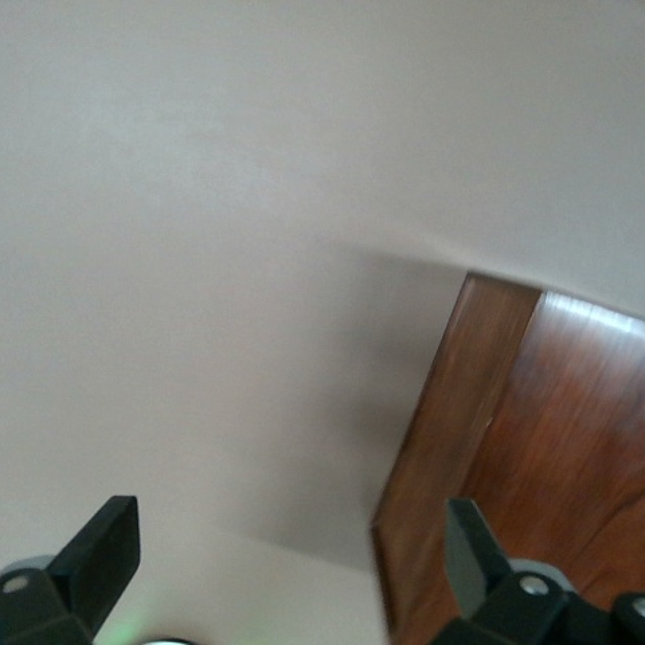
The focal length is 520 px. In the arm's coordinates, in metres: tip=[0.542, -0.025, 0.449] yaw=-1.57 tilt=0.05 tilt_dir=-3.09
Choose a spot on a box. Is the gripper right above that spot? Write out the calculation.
Box: pixel (589, 456)
Going straight down, the gripper lands at: (314, 328)
Offset right in the picture ≈ 0.224 m
Offset up in the picture ≈ -0.080 m
Picture right, in the arm's axes = (cos(yaw), sin(yaw)) = (cos(-1.57), sin(-1.57)) = (0.001, -1.000)
Picture up, in the arm's axes = (-sin(yaw), cos(yaw)) = (1.000, 0.001)
Move = offset right × picture right + offset up × picture up = 0.224 × (0.001, -1.000) + (-0.080) × (1.000, 0.001) = (-0.080, -0.224) m
Goal = tip + move = (0.542, -0.025) + (-0.080, -0.224) = (0.462, -0.249) m
Distance to move = √((-0.080)² + (-0.224)²) = 0.238 m
Lined up (within 0.02 m)? 0.238 ≥ 0.02, so no
